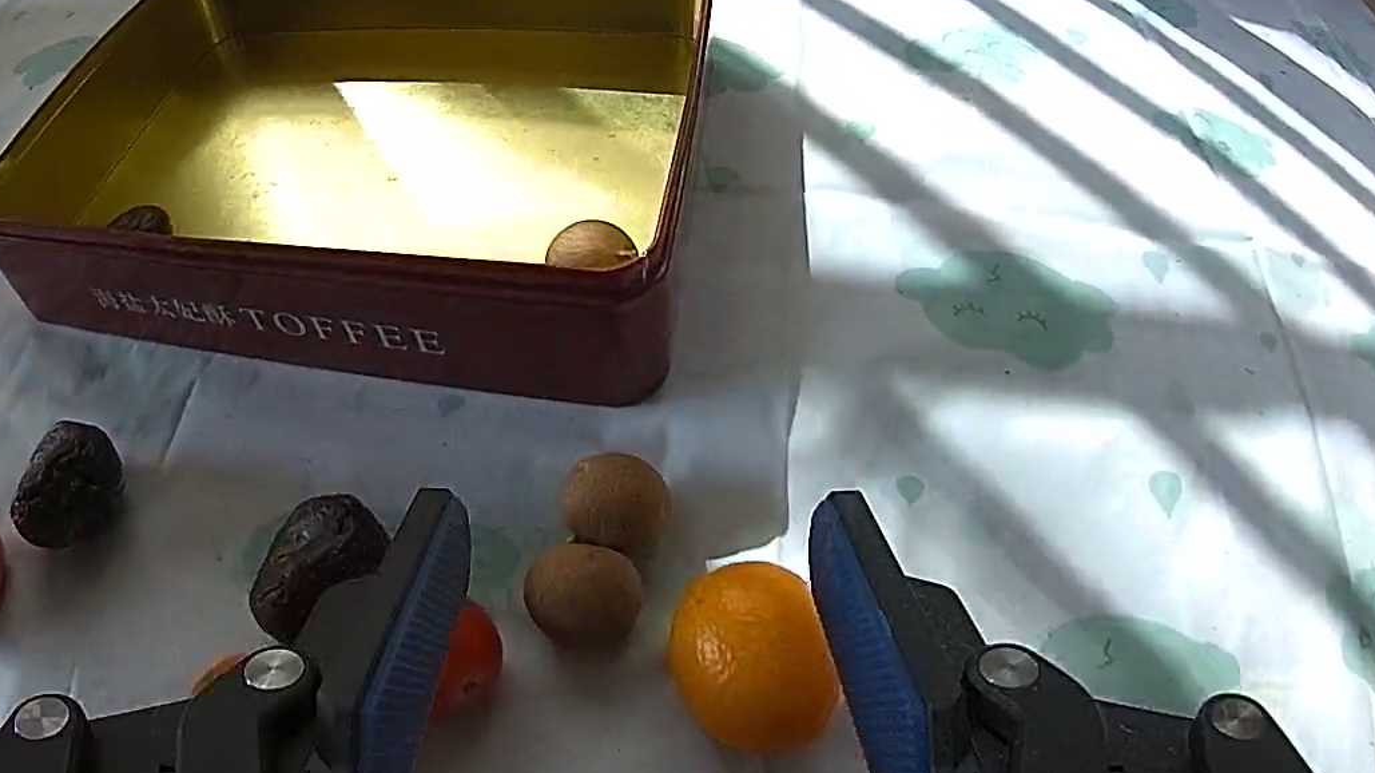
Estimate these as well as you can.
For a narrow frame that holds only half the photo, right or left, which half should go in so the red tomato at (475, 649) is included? Left.
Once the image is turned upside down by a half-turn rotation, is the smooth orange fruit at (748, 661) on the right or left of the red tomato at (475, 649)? Left.
